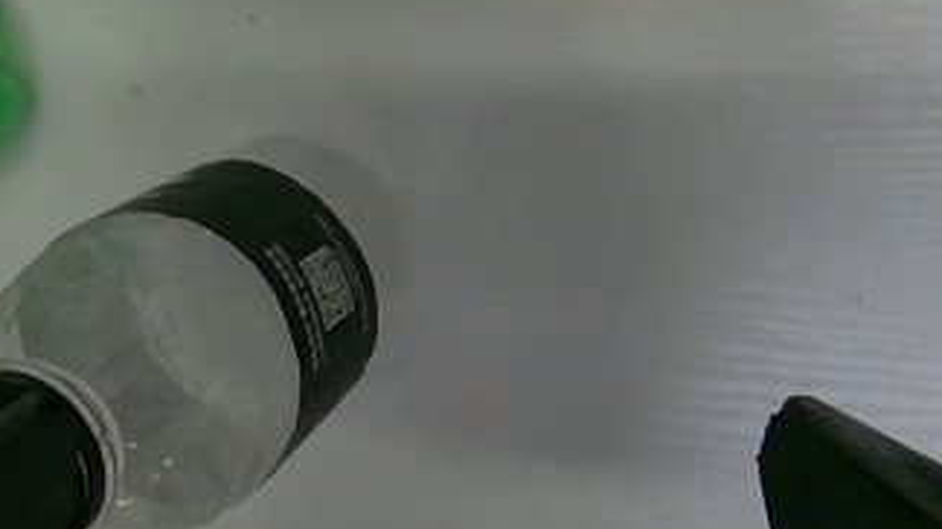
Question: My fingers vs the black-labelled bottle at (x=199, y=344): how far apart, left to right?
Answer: 3.7 cm to the left

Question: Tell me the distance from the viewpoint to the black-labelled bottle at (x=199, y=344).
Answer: 19.4 cm

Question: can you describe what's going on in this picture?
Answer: a clear plastic bottle with a dark label and a dark cap is on the left, over a plain pale grey surface. there's a blurry green thing at the top left edge, and a dark pointed shape, probably part of the gripper, pokes in at the bottom right.

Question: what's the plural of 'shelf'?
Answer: shelves

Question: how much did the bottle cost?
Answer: i can't tell the bottle's price from a photo.

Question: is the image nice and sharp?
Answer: no, it's fairly soft and a bit dim, with the green thing in the corner especially blurry.

